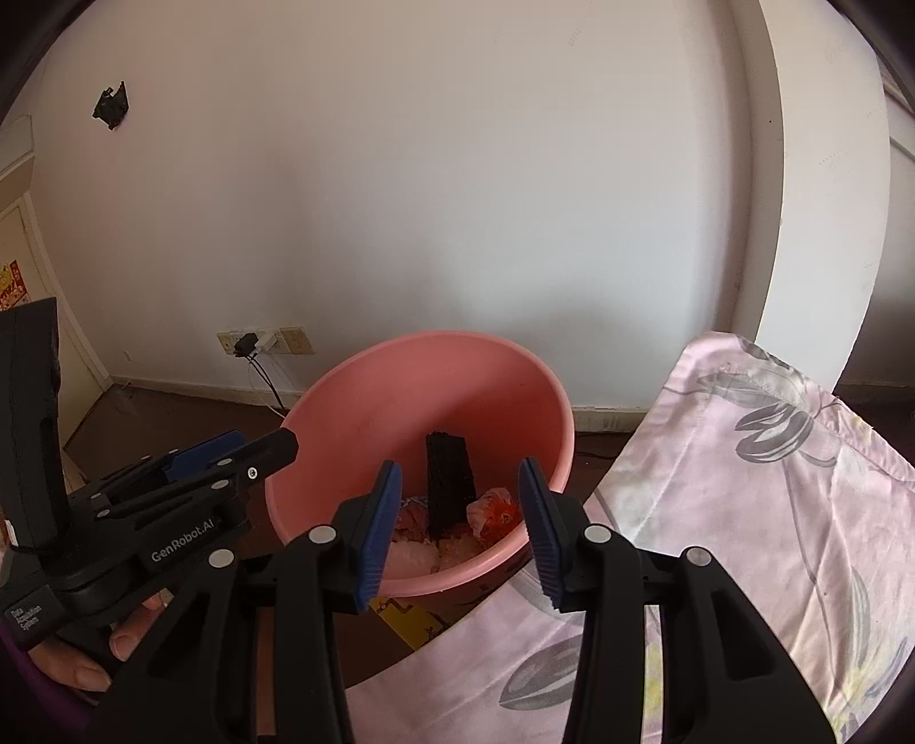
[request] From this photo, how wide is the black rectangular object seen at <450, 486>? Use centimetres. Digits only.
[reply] 4.8
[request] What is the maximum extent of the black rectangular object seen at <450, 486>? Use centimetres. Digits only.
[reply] 9.8
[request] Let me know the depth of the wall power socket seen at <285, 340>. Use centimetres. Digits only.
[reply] 89.9
